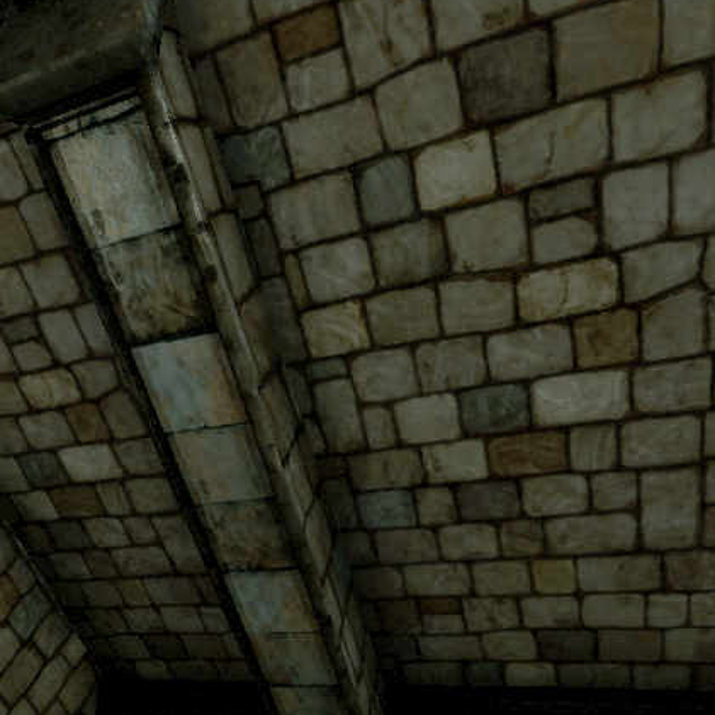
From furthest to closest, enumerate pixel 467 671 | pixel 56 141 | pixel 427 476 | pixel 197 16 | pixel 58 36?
pixel 467 671 > pixel 427 476 > pixel 197 16 > pixel 56 141 > pixel 58 36

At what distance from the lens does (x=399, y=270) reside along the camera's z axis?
11.1 ft

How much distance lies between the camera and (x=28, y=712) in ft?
14.9

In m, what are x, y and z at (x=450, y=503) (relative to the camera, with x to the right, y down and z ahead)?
(0.67, 1.08, 3.96)

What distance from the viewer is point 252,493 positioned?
3.28 meters

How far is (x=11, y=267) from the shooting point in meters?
3.75

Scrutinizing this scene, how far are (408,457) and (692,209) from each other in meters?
2.16

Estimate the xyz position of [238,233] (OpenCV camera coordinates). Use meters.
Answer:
(-0.73, -0.73, 3.32)

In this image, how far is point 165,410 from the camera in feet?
10.4

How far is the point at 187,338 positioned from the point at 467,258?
66.0 inches

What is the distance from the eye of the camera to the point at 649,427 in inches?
139

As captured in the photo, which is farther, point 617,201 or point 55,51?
point 617,201

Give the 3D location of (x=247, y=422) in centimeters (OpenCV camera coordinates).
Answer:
(-65, 39, 310)

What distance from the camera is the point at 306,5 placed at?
9.66 feet

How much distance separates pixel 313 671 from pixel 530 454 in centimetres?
221

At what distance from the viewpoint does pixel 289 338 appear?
12.0 feet

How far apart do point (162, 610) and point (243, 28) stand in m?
4.77

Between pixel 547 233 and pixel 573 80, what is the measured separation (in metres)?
0.72

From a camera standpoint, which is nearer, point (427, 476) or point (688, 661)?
point (427, 476)

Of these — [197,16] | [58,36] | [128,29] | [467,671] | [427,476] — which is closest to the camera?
[128,29]

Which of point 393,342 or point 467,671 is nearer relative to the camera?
point 393,342

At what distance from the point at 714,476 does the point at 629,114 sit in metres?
2.25

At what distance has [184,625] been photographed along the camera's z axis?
4952 millimetres
